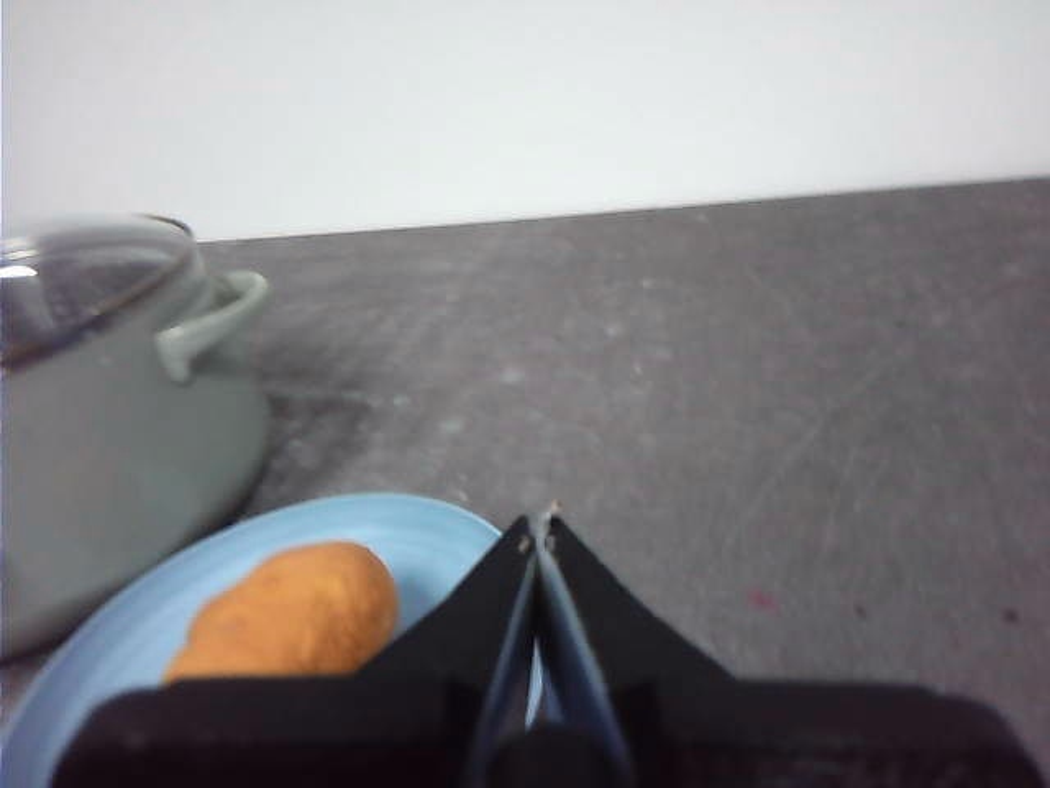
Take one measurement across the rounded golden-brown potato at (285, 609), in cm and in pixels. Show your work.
Actual size ≈ 6.9 cm
Edge pixels: (199, 613), (396, 604)
Apparent size = sqrt((396 - 199)^2 + (613 - 604)^2) = 197 px
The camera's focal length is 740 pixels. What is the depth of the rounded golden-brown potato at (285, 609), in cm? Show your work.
Distance from the camera = focal length * actual size / apparent size = 740 * 6.9 / 197 = 25.9 cm
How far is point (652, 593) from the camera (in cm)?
31.3
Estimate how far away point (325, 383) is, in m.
0.526
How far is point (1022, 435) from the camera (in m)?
0.362
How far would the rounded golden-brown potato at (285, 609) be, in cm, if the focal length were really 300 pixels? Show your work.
Distance from the camera = focal length * actual size / apparent size = 300 * 6.9 / 197 = 10.5 cm
